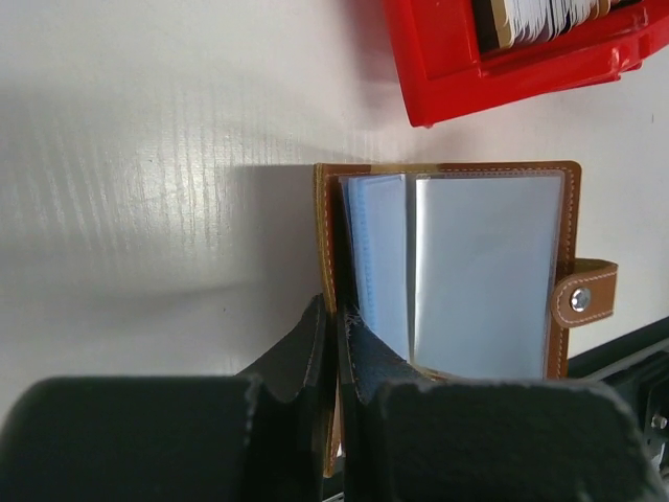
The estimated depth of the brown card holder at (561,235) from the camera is 6.4 inches.
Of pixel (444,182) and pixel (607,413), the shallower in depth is pixel (607,413).
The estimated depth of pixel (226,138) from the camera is 5.8 inches.
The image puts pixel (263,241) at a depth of 6.3 inches.
